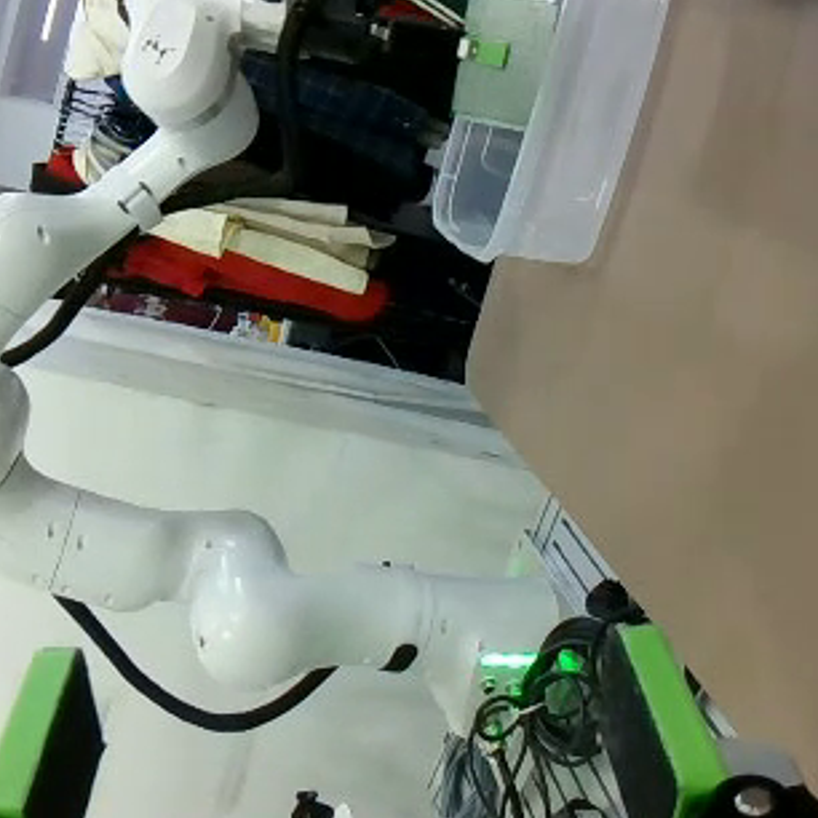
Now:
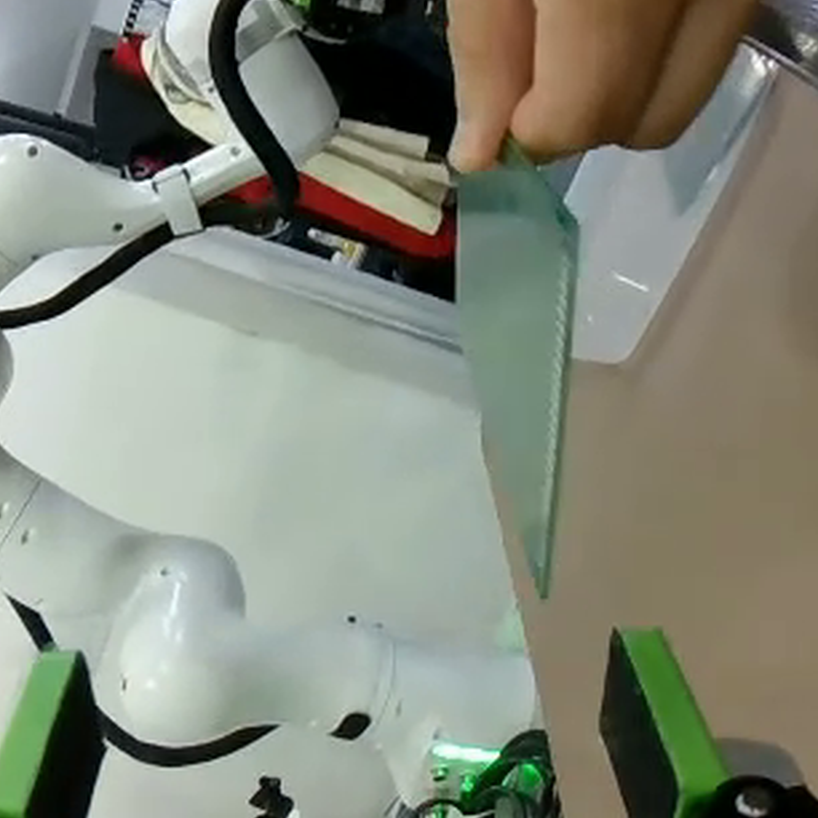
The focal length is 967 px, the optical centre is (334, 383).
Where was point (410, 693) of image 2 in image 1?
[451, 614]
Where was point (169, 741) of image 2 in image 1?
[242, 702]
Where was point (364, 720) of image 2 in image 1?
[412, 650]
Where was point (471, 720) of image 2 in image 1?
[509, 630]
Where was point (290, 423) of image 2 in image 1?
[255, 485]
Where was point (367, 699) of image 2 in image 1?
[413, 628]
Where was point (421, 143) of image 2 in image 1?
[339, 211]
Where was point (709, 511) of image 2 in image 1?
[690, 315]
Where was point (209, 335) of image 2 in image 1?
[171, 410]
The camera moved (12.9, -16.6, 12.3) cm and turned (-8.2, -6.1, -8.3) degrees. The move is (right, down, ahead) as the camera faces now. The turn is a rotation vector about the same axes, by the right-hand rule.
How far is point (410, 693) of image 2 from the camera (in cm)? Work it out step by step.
Same point in image 1: (451, 614)
Lens distortion: too large to triangulate
Estimated depth ~ 86.7 cm
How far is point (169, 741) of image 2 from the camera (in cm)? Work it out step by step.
Same point in image 1: (242, 702)
Lens distortion: too large to triangulate
Estimated depth ~ 83.3 cm
